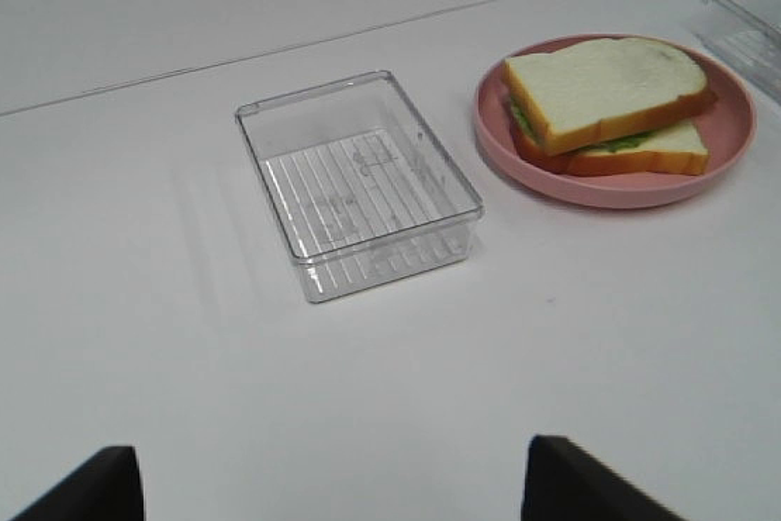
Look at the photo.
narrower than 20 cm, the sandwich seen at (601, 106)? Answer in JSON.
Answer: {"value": true}
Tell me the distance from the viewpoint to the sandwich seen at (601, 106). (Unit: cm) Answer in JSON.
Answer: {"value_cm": 51.0}
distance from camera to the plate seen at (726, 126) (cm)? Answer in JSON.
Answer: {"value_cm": 54.3}
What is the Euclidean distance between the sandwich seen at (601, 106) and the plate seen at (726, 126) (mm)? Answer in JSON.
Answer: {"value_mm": 114}
